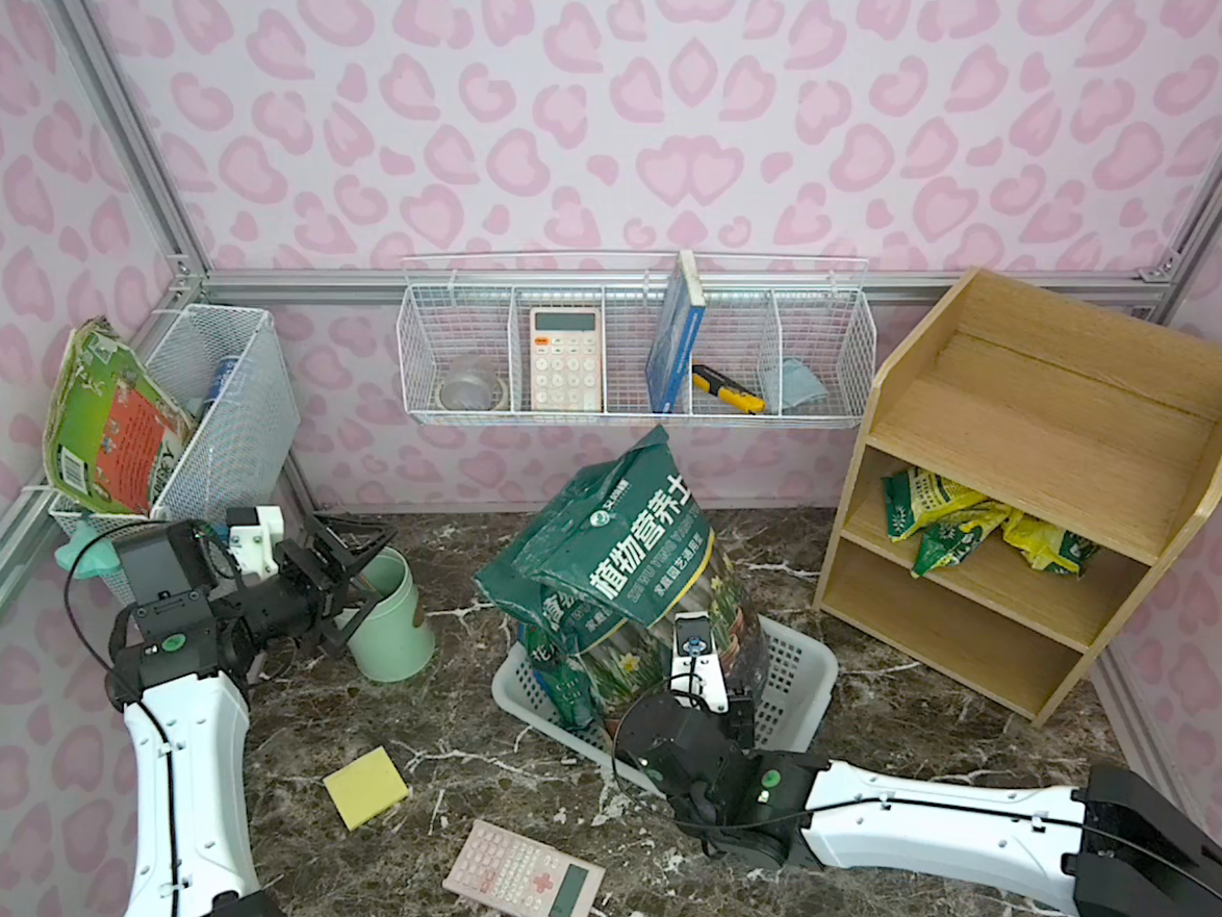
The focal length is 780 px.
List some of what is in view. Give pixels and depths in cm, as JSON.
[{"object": "green red snack bag", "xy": [110, 433], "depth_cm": 74.4}, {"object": "yellow utility knife", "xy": [737, 393], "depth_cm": 98.4}, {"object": "pink calculator in basket", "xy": [566, 371], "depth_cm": 96.5}, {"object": "clear glass bowl", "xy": [458, 392], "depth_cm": 98.4}, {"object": "yellow sticky note pad", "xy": [360, 791], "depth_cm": 93.6}, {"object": "blue book", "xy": [676, 325], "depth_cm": 89.3}]
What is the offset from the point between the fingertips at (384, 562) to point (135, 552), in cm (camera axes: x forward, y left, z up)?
-18.9, 12.2, 0.6
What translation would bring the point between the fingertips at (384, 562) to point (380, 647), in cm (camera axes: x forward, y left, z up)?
23.6, 8.3, -10.8
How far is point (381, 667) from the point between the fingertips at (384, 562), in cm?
32.2
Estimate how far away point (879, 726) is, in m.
0.99
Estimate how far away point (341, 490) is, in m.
1.26
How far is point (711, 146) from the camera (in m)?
0.87
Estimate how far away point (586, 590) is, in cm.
75.4
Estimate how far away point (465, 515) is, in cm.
123.0
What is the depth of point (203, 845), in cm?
44.1
